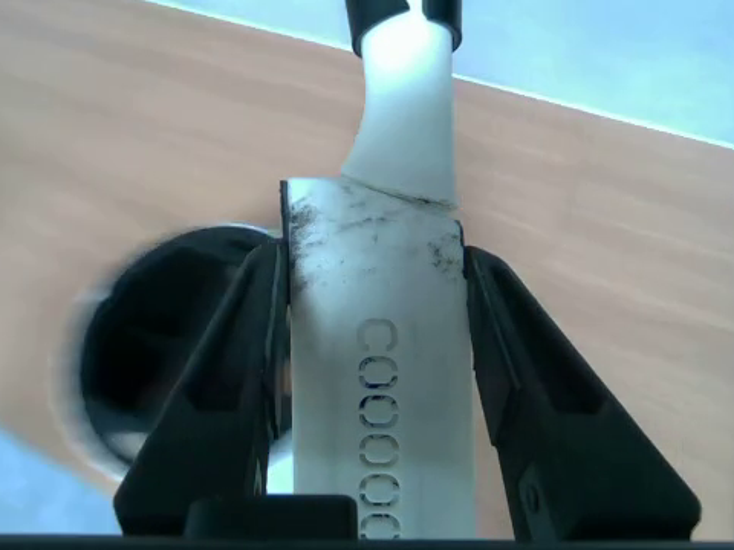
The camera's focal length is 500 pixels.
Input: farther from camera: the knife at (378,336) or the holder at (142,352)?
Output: holder
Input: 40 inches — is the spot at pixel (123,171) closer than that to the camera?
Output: yes
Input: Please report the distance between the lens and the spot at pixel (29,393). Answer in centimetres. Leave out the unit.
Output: 45.6
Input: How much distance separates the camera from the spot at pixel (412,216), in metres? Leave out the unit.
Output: 0.133
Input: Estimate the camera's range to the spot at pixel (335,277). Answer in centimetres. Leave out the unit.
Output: 12.8
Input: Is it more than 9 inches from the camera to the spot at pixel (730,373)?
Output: yes
